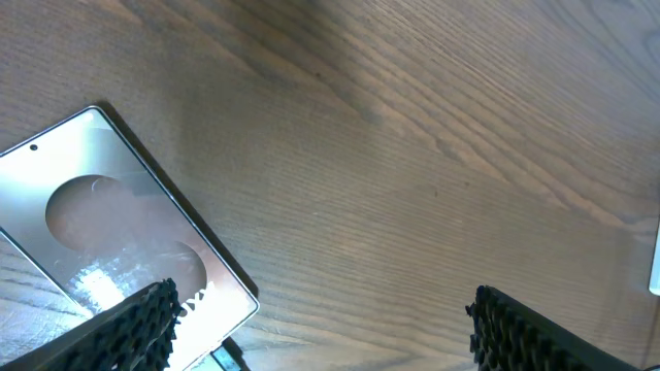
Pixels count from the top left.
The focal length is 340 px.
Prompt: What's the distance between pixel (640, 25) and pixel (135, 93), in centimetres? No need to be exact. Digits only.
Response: 61

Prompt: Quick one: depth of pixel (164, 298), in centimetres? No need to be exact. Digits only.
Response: 9

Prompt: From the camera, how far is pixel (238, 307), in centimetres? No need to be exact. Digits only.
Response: 22

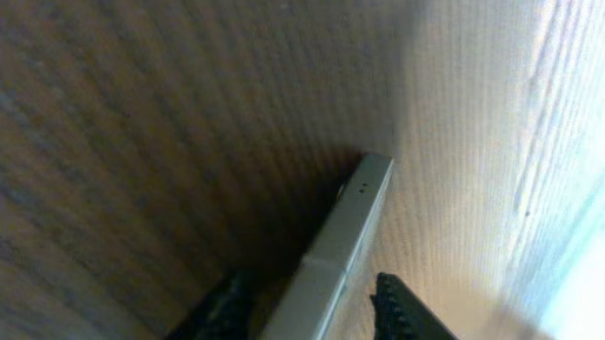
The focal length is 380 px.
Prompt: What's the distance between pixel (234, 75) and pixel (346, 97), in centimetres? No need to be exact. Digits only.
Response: 3

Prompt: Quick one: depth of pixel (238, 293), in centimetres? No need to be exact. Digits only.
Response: 9

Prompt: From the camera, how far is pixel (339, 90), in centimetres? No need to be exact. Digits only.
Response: 9

